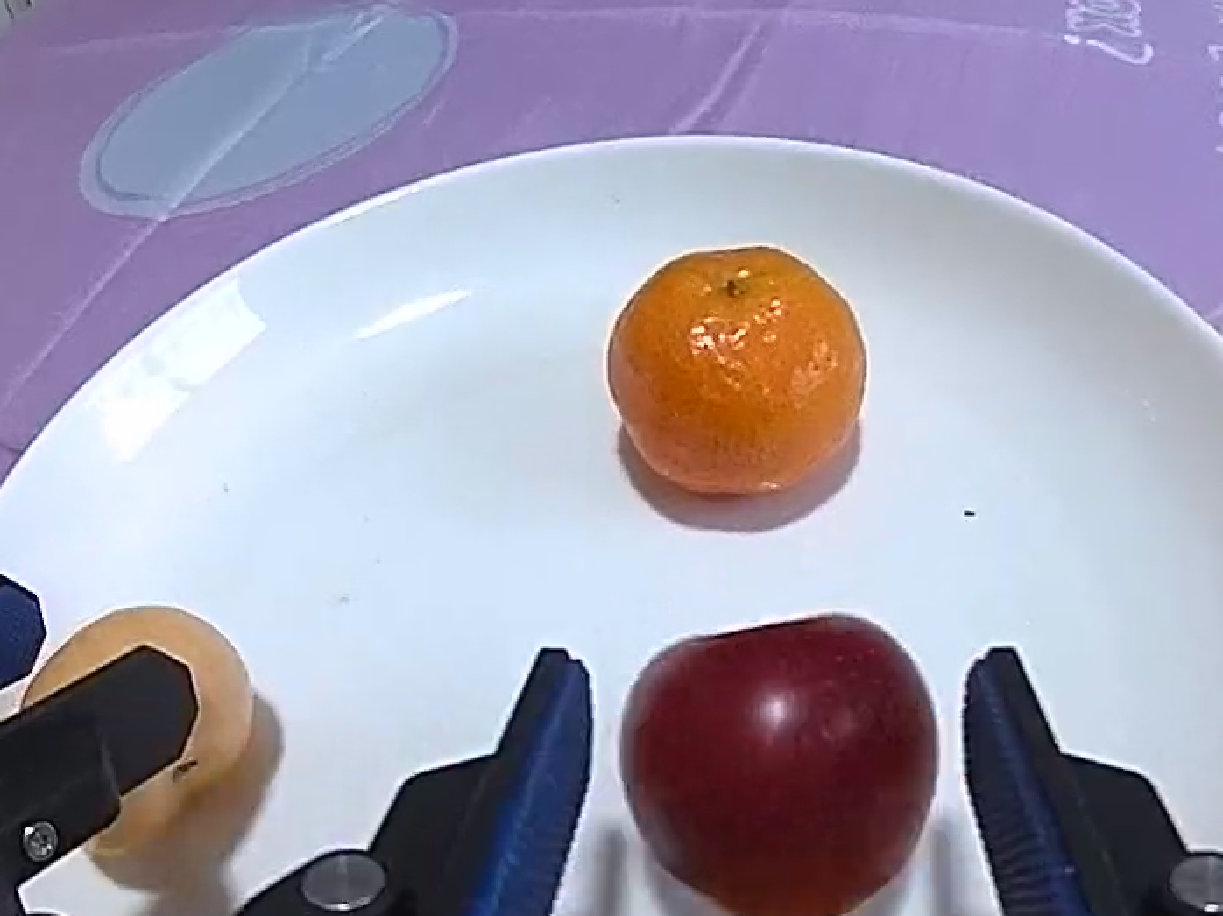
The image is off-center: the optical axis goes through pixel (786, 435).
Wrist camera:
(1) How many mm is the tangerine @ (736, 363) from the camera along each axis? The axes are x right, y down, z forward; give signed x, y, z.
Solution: [-6, -9, 187]
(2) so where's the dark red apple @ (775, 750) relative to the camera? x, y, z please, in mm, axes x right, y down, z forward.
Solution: [0, 39, 122]
